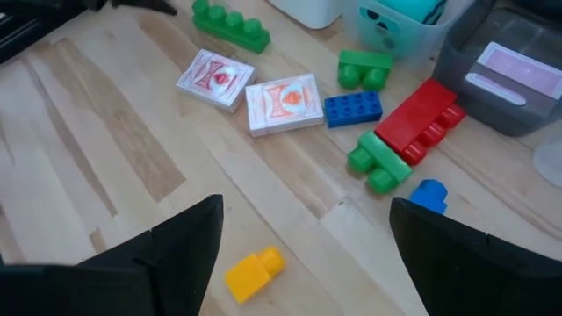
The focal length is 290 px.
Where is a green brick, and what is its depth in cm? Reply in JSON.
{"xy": [373, 159], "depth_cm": 30.8}
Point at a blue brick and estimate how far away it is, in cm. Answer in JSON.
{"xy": [352, 109], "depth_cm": 34.1}
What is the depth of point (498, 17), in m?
0.38
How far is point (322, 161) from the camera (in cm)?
34.2
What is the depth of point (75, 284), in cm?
4.0
